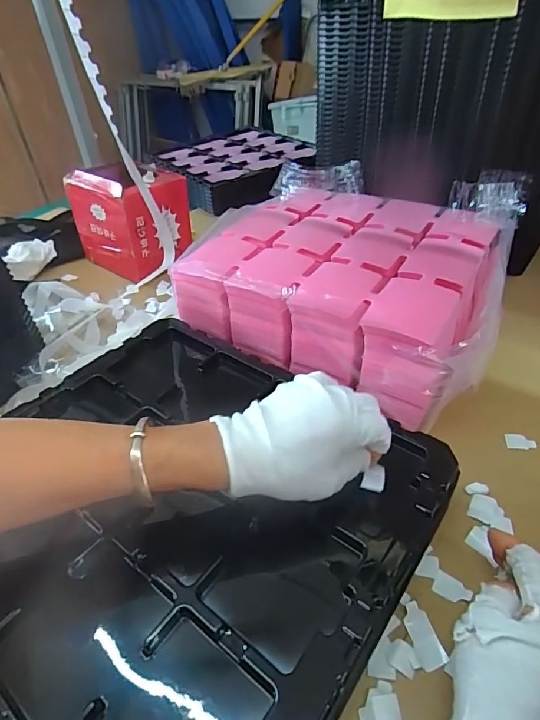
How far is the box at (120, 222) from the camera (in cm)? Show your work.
Edges: (74, 222), (190, 222)
Real span ≈ 19.9 cm
Span in pixels = 190 - 74 = 116 px
Focal length ≈ 440 px
Distance = focal length · real span / span in pixels = 440 · 19.9 / 116 = 75.5 cm
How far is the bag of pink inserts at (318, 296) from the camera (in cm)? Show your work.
Edges: (199, 240), (483, 373)
Real span ≈ 39.5 cm
Span in pixels = √((483 - 199)² + (373 - 240)²) = 314 px
Distance = focal length · real span / span in pixels = 440 · 39.5 / 314 = 55.4 cm
